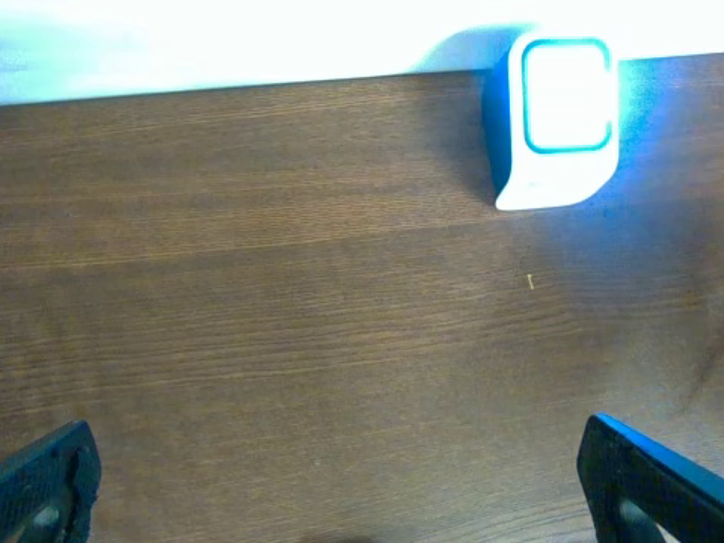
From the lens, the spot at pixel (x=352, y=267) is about 41.1 cm away.
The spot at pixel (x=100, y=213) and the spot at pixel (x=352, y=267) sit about 21.2 cm from each other.
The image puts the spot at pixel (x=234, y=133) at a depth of 42.4 cm.
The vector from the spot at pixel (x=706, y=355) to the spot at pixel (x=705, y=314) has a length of 3.6 cm.
